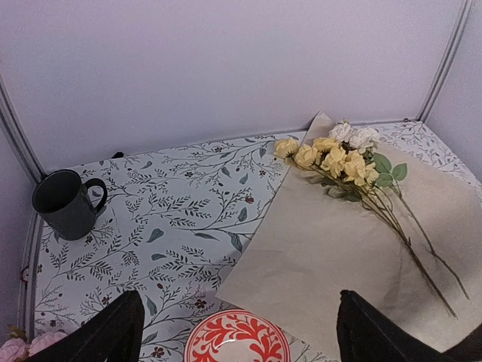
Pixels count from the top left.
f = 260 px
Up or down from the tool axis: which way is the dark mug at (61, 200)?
down
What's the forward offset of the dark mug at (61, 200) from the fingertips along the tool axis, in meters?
0.25m
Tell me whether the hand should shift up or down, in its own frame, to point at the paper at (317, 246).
down
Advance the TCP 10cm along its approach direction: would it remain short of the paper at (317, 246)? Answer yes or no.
yes
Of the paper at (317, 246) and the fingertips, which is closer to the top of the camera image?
the paper at (317, 246)
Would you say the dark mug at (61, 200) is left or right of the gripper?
left
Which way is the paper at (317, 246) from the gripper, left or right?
right
